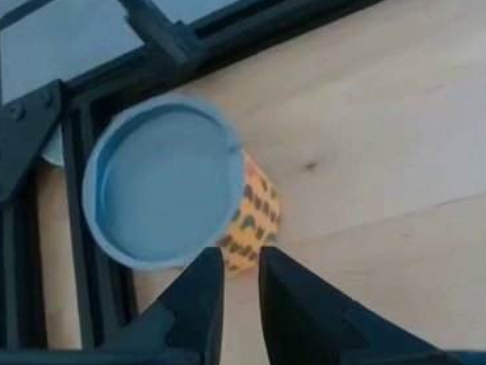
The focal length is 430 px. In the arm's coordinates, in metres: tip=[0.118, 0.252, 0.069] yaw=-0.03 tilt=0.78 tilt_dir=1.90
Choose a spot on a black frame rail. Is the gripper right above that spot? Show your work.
Black frame rail: pixel (187, 50)
Where the gripper would land: (284, 302)
Gap right in the image ~ -0.032 m
Gap up in the image ~ 0.114 m
Image right, in the arm's axes = (cos(yaw), sin(yaw)) = (cos(-0.03), sin(-0.03)) = (1.000, -0.030)
Image up, in the arm's axes = (-sin(yaw), cos(yaw)) = (0.030, 1.000)
Move = gap right * image right + gap up * image up = -0.032 * (1.000, -0.030) + 0.114 * (0.030, 1.000) = (-0.029, 0.115) m
Target = tip + move = (0.118, 0.252) + (-0.029, 0.115) = (0.089, 0.367) m
Length of the move = sqrt((-0.029)**2 + 0.115**2) = 0.119 m
Lined up (within 0.02 m)? 0.119 >= 0.02, so no
